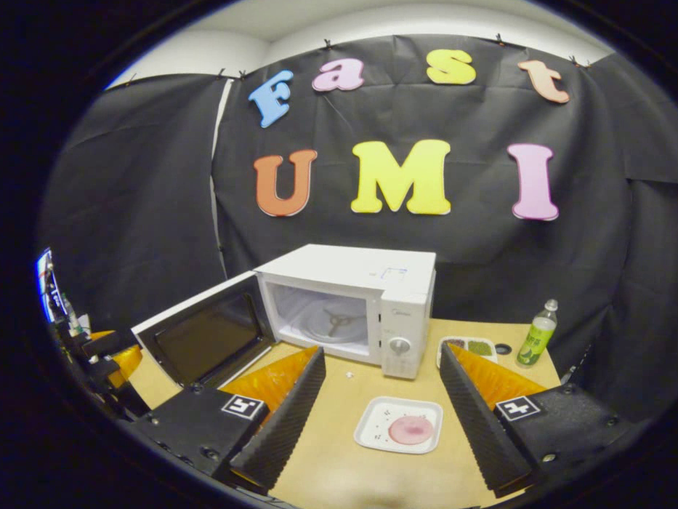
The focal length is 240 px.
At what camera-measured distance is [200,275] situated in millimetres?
1033

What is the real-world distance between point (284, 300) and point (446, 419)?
530 mm

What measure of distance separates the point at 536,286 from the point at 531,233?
0.229 meters

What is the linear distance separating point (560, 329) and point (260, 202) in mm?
1473

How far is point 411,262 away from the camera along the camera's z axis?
574 millimetres

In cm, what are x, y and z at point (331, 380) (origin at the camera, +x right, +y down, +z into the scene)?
(-3.0, 33.8, 48.1)

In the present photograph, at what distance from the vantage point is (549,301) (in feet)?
1.149

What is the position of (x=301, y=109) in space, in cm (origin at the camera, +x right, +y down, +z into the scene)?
(-19.9, -71.9, 83.4)

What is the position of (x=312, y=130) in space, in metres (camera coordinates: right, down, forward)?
(-0.130, -0.579, 0.839)

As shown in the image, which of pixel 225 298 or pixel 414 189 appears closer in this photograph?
pixel 225 298

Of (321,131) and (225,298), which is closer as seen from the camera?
(225,298)

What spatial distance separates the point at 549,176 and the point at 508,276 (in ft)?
1.468

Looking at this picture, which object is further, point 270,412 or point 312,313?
point 312,313

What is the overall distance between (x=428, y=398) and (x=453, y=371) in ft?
1.311

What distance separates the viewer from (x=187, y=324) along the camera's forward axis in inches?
16.07

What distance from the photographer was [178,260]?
88.1 cm

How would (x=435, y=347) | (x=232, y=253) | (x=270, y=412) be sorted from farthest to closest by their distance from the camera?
(x=232, y=253) → (x=435, y=347) → (x=270, y=412)

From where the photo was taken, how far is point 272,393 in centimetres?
9.1

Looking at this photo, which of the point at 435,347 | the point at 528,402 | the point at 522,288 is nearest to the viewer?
the point at 528,402

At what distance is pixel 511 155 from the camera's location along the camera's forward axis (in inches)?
22.00

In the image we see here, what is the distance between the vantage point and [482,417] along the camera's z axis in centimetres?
5.6

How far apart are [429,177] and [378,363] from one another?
2.251 feet

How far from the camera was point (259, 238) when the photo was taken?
3.556 ft
